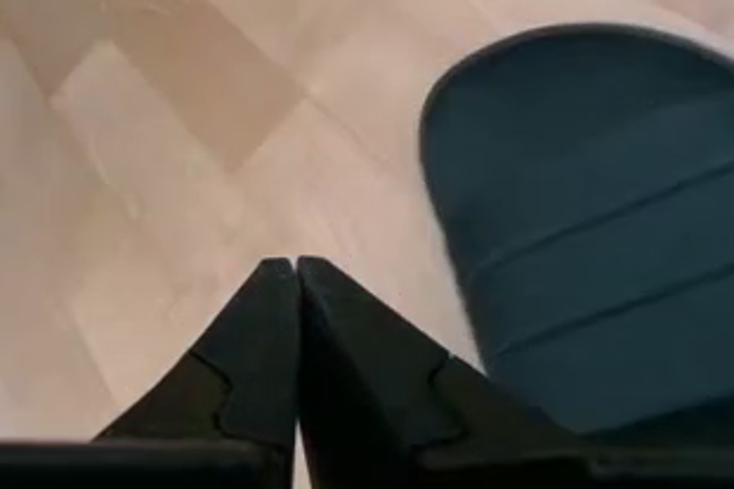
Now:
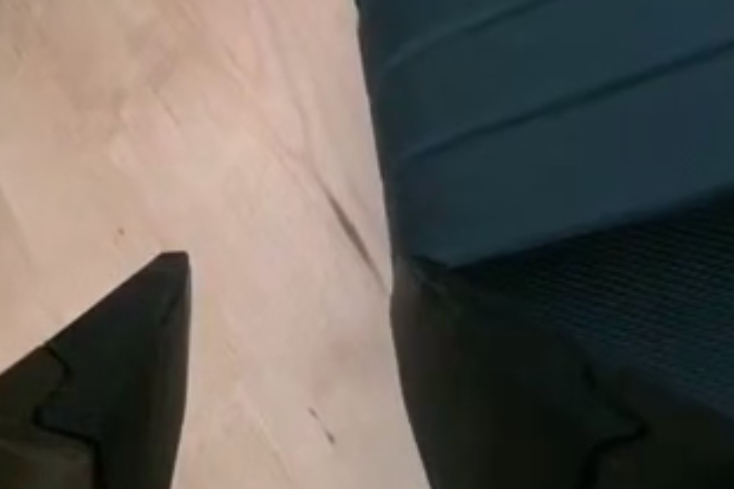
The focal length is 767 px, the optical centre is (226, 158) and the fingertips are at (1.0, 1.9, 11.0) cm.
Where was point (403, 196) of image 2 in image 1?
[504, 377]
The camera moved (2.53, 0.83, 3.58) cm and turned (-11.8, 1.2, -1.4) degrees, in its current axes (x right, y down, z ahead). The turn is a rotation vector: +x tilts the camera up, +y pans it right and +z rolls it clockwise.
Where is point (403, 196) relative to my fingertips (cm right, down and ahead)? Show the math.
In image 1: (504, 377)
Lens distortion: small
Corrected for the turn = (504, 377) rotated by (11.8, -1.2, 1.4) degrees = (473, 219)
Parallax in x = 473 - 403 = 70 px
Pixels from centre = 473 - 226 = 247 px
Depth = (focal length · move right - pixels from centre · move ahead) / parallax = (767 · 2.53 - 247 · 3.58) / 70 = (1940.51 - 884.26) / 70 = 1056.25 / 70 = 15.1 cm
Right of the camera = (x - centre x) · depth / focal length = (403 - 226) · 15.1 / 767 = 3.5 cm
Down from the camera = (y - centre y) · depth / focal length = (196 - 158) · 15.1 / 767 = 0.7 cm
Offset = (right, down, depth) - fingertips = (3.5, 0.7, 15.1) - (1.0, 1.9, 11.0) = (2.5, -1.2, 4.1) cm
Would the fingertips close on that exact spot? no
